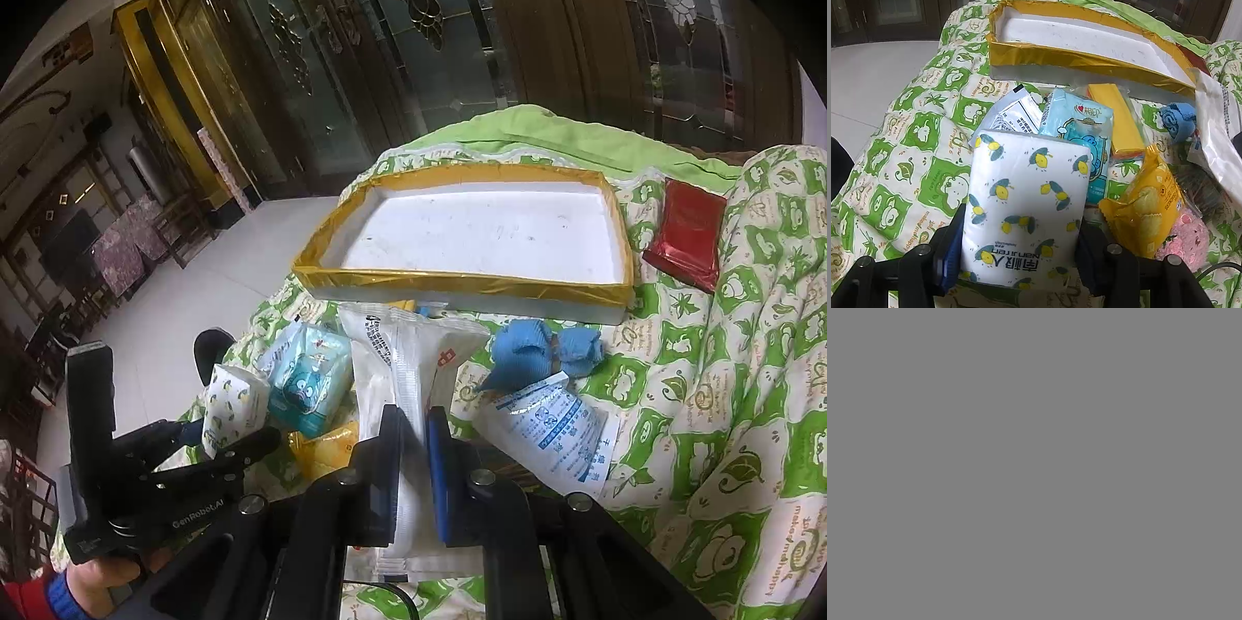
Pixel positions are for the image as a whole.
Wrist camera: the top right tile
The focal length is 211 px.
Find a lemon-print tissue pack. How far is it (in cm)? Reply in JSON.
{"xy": [1026, 196], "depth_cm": 8.8}
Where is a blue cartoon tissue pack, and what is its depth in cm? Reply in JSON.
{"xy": [1085, 131], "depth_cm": 14.1}
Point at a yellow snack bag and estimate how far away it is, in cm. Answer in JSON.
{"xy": [1146, 200], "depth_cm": 11.7}
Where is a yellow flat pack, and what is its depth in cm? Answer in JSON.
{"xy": [1119, 118], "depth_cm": 16.8}
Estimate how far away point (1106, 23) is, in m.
0.301
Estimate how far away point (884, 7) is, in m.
1.060
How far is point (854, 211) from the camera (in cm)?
13.5
